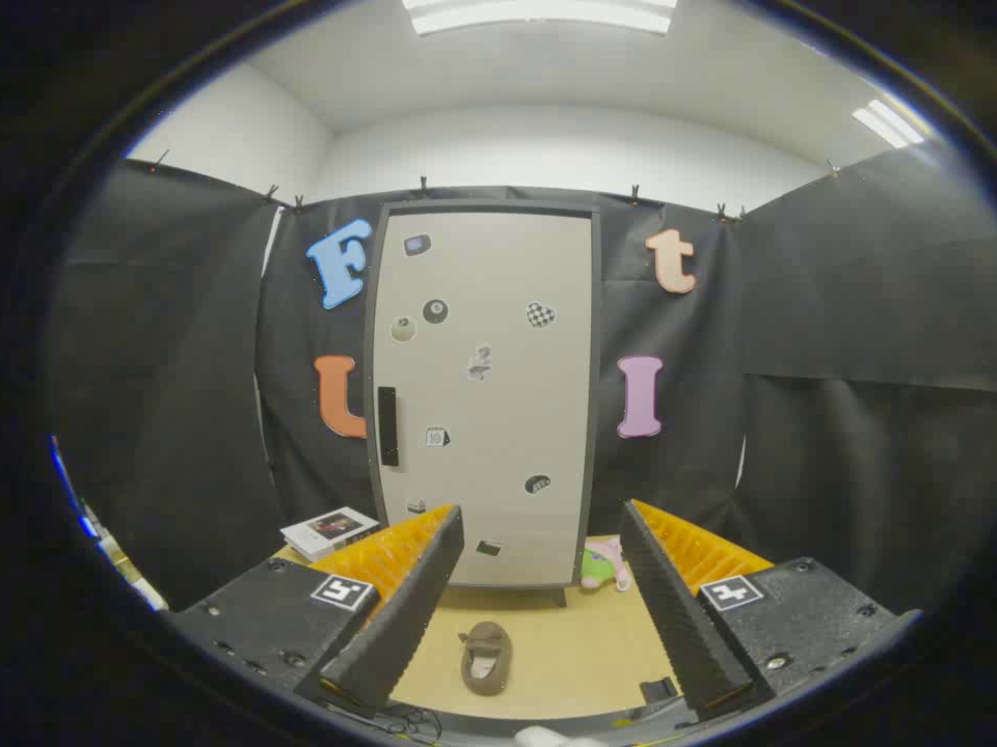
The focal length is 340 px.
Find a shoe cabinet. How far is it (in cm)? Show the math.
Location: (484, 394)
Endpoints: (364, 388), (596, 397)
Span in pixels = √((596 − 364)² + (397 − 388)²) = 232 px
Real span ≈ 39.5 cm
Depth = focal length × real span / span in pixels = 340 × 39.5 / 232 = 57.9 cm
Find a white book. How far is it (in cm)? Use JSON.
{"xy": [330, 530], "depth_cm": 73.7}
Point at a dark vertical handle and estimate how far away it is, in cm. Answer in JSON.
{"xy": [388, 425], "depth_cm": 52.5}
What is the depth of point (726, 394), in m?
1.18
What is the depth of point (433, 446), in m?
0.55
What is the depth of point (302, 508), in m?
1.02
